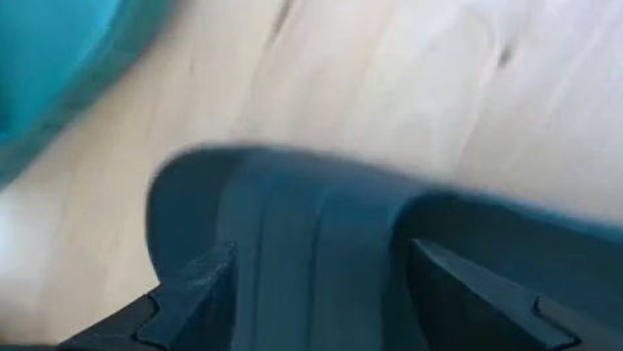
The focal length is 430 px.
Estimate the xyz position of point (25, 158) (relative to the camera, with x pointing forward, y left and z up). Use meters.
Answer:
(0.225, 0.159, 0.010)

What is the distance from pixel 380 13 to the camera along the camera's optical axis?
0.521 ft

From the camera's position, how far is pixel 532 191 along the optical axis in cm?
14.4

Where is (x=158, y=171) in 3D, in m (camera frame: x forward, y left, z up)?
(0.198, 0.073, 0.002)

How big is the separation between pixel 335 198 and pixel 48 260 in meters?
0.190

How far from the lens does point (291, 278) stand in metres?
0.132

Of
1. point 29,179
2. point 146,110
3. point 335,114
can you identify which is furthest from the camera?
point 29,179

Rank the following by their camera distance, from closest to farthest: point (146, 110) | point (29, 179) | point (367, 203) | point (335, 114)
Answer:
point (367, 203) → point (335, 114) → point (146, 110) → point (29, 179)

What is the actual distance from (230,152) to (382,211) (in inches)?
2.93

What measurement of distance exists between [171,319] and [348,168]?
9.3 centimetres

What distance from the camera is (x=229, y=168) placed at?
16.0 cm

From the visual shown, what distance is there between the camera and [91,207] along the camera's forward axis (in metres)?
0.214

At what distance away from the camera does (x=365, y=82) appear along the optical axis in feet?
0.531

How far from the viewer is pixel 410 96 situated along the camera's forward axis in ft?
0.513

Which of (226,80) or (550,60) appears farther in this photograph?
(226,80)

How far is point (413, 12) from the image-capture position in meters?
0.155

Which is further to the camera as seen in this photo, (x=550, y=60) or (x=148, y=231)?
(x=148, y=231)

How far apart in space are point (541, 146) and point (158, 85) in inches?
6.20

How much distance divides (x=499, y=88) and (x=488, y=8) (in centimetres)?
2.6

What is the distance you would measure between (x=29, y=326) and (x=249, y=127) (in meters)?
0.188

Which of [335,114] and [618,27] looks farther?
[335,114]

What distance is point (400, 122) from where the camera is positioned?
0.518 feet

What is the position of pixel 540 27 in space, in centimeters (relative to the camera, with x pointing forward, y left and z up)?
(14.1, -7.2, 4.7)
